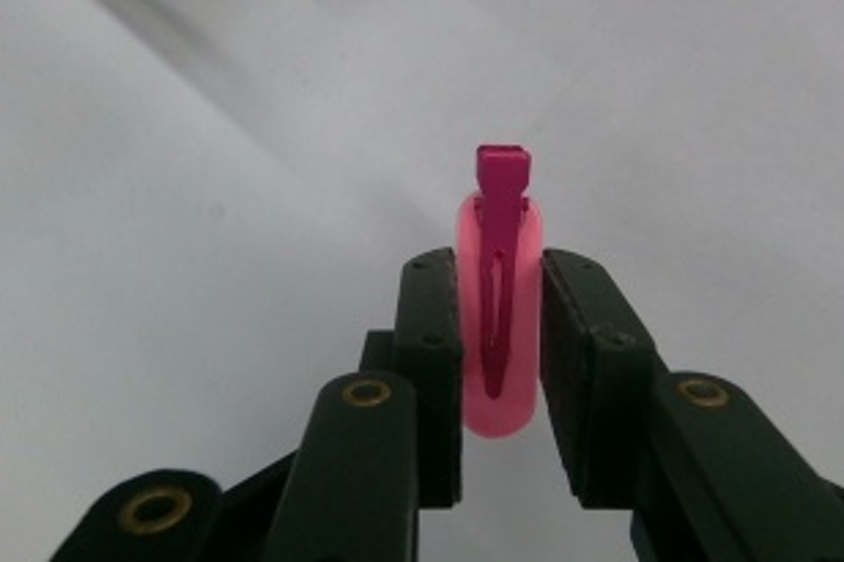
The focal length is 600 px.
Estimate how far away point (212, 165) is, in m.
0.154
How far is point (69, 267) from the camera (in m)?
0.155
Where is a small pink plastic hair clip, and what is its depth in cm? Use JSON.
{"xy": [497, 223], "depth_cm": 9.8}
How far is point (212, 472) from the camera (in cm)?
14.8
